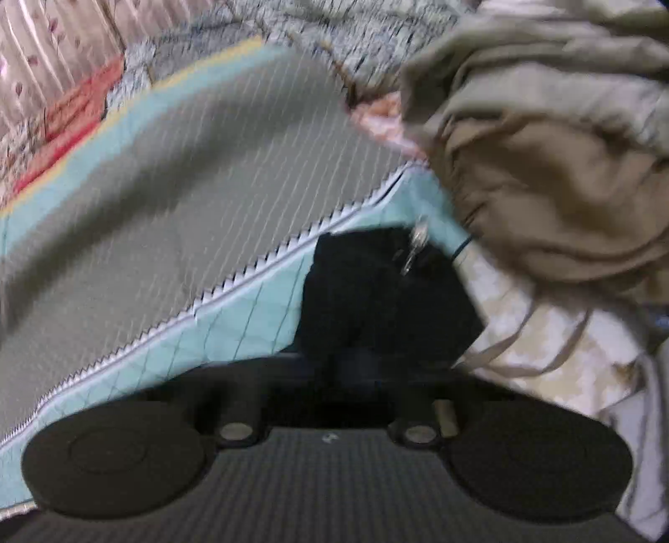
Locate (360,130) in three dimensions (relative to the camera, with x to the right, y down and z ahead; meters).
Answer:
(0.031, -0.124, 0.258)

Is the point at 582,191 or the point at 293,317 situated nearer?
the point at 582,191

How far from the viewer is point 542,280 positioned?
0.462 ft

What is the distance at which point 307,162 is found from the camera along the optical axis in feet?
0.810

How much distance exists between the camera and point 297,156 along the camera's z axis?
25.2 centimetres

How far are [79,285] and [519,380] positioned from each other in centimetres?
34.3

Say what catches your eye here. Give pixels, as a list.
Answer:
- pants [389,293]

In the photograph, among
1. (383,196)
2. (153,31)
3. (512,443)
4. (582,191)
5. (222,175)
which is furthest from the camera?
(153,31)

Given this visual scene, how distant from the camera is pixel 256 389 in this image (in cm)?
7.3

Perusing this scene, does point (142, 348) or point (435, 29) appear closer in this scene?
point (142, 348)

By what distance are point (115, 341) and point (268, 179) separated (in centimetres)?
17.7

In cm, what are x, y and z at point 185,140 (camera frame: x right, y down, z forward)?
(-12.3, -11.3, 23.7)

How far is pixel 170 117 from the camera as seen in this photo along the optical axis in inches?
9.24

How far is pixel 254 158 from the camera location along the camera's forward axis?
259 mm

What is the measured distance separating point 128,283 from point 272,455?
0.751 ft

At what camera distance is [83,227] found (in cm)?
22.5

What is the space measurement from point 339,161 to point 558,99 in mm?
171

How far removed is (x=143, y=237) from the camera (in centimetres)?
24.2
